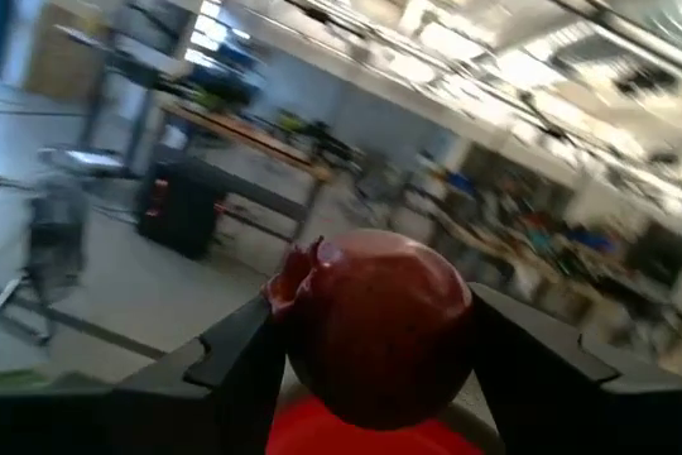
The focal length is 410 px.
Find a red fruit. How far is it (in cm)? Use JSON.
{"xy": [369, 297], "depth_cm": 8.6}
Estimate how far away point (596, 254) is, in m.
3.677
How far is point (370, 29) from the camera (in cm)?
365.4
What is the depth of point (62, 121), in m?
3.980
